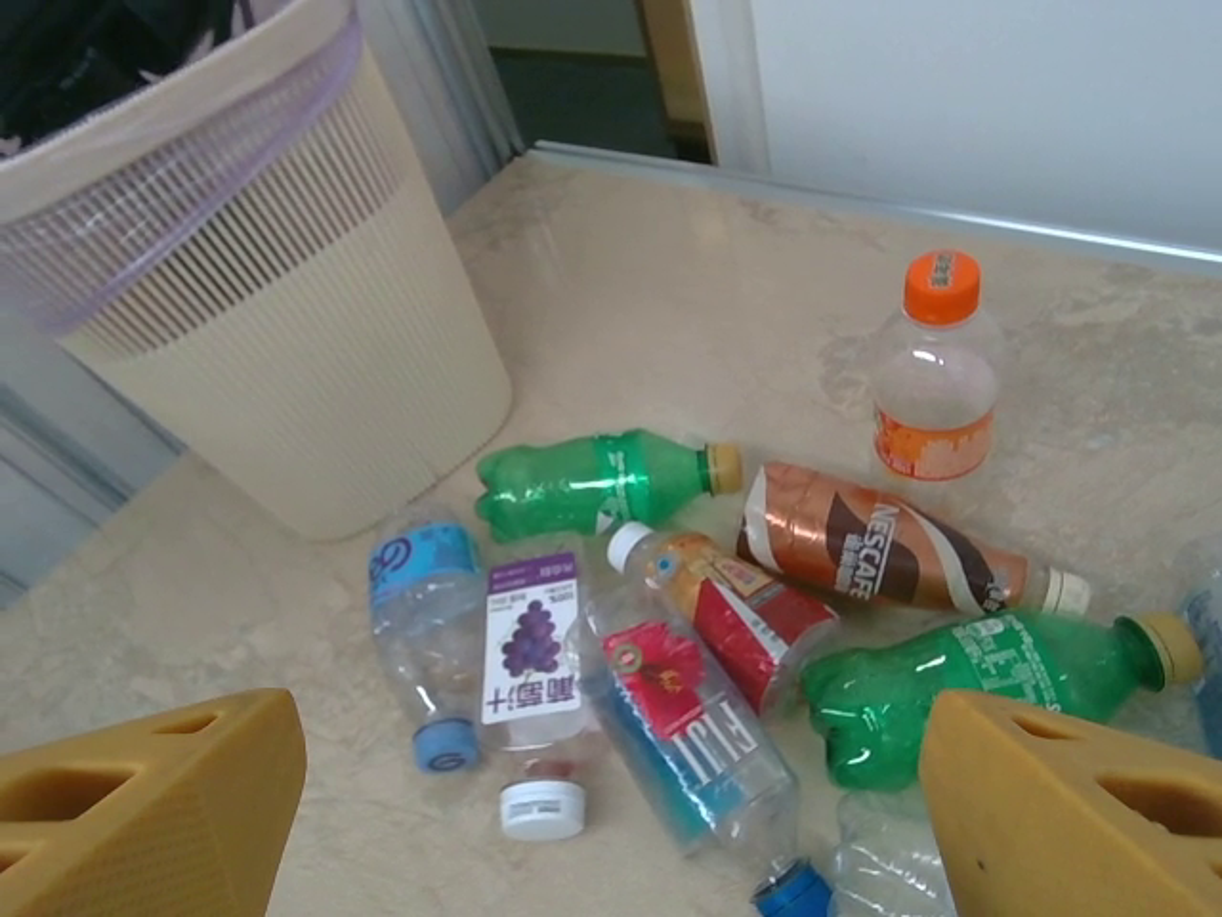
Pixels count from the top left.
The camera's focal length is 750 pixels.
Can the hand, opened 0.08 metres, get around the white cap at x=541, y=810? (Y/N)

Y

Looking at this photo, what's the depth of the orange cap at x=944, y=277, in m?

0.316 metres

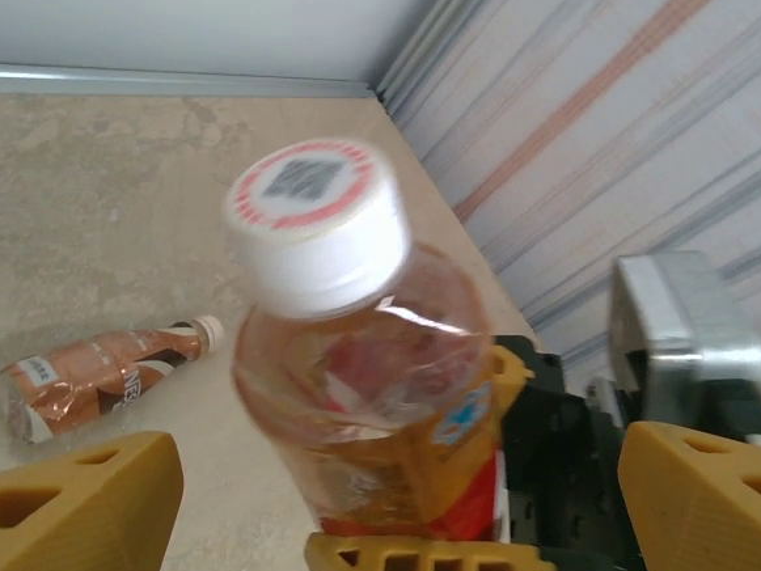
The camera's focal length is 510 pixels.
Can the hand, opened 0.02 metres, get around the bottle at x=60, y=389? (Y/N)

N

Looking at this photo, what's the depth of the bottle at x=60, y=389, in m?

0.334 metres

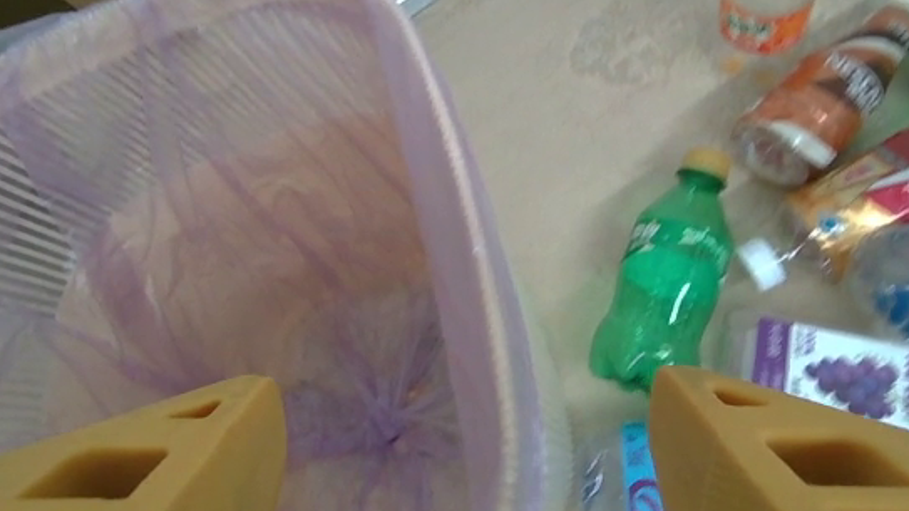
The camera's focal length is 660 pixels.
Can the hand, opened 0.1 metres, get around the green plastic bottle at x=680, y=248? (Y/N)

Y

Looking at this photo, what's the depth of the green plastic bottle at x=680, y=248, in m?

0.388 metres

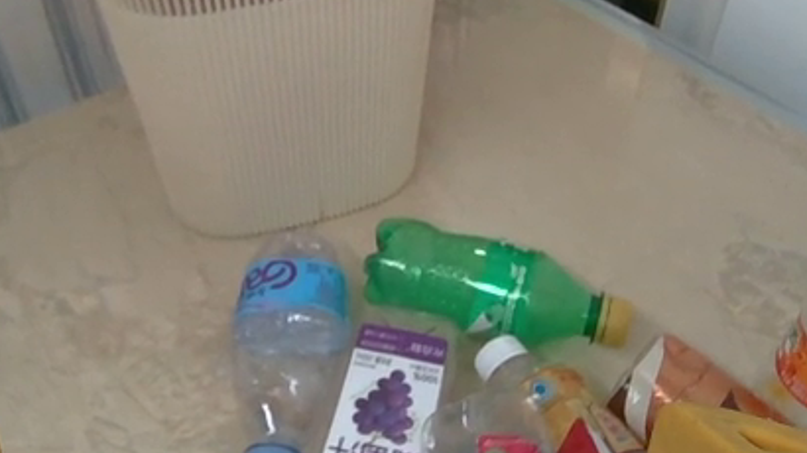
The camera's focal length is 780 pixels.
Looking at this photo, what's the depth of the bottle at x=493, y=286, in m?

0.462 metres

